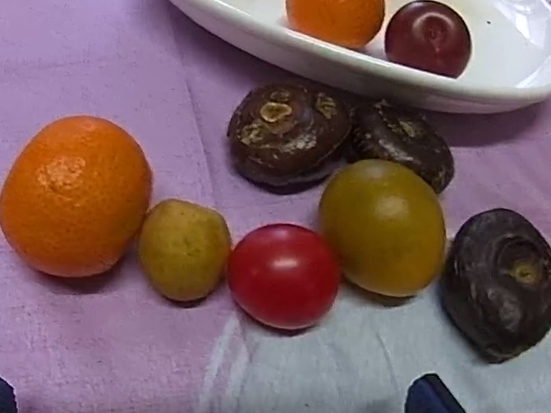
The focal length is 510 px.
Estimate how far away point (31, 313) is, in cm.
13.8
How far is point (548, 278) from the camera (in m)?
0.135
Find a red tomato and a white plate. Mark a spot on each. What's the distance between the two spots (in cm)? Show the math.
Red tomato: at (282, 272), depth ≈ 13.0 cm
White plate: at (525, 53), depth ≈ 23.7 cm
Offset in the image plane ≈ 20.2 cm
Depth offset = 23.7 - 13.0 = 10.7 cm
Distance = sqrt(offset in the image plane^2 + depth offset^2) = sqrt(20.2^2 + 10.7^2) = 22.9 cm
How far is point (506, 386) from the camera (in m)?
0.134
